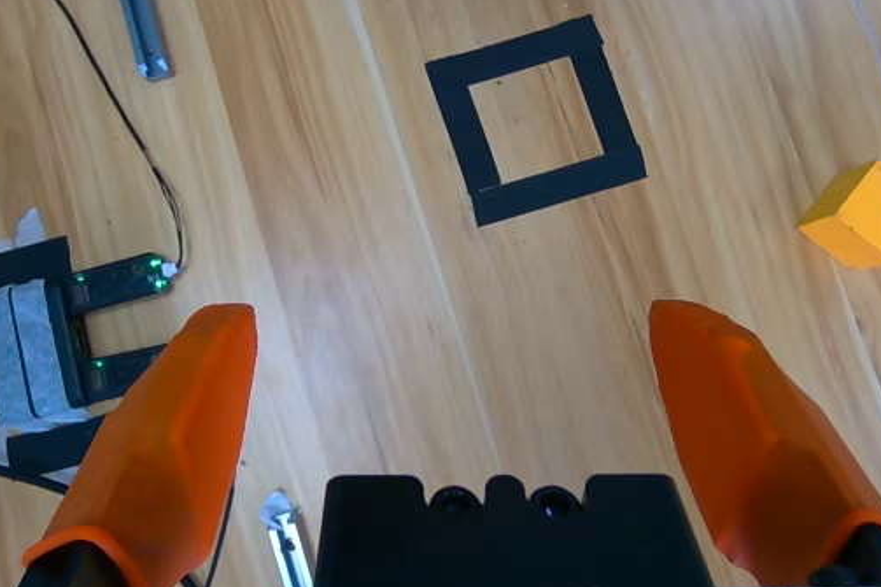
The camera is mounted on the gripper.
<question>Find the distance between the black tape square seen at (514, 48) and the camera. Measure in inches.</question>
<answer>15.8 inches.</answer>
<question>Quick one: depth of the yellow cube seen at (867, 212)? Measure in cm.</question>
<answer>35.3 centimeters.</answer>
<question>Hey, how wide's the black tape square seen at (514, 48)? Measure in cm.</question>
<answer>10.1 centimeters.</answer>
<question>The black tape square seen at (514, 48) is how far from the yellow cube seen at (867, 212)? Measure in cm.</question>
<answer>21.1 centimeters.</answer>
